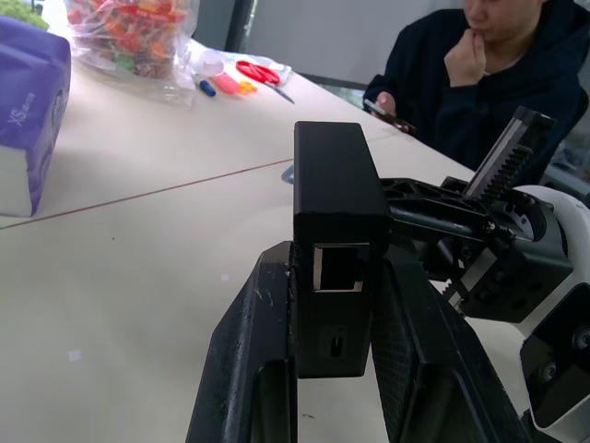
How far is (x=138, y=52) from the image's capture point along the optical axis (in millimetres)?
378

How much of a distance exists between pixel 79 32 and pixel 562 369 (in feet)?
1.451

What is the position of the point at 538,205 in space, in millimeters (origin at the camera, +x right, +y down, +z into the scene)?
(97, -7, 143)

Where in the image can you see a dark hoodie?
(497, 83)

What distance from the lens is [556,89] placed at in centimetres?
79.3

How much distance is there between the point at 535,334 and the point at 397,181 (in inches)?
2.85

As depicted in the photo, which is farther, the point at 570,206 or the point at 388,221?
the point at 570,206

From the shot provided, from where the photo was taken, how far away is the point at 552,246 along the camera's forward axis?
12.9cm

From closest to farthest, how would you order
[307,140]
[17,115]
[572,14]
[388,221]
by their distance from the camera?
[388,221], [307,140], [17,115], [572,14]

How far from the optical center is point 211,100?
1.440 ft

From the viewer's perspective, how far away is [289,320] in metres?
0.066

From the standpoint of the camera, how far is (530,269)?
124 mm

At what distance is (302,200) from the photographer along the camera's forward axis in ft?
0.253

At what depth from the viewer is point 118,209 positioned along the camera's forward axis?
23.1cm

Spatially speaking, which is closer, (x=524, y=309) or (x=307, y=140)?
(x=307, y=140)

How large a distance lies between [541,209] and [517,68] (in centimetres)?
84.3

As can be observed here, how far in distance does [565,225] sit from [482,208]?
0.037 metres

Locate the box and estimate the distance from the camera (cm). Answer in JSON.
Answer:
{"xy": [336, 245], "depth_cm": 7.6}

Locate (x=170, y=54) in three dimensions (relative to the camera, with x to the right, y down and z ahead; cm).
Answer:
(-14.6, -19.5, 41.7)
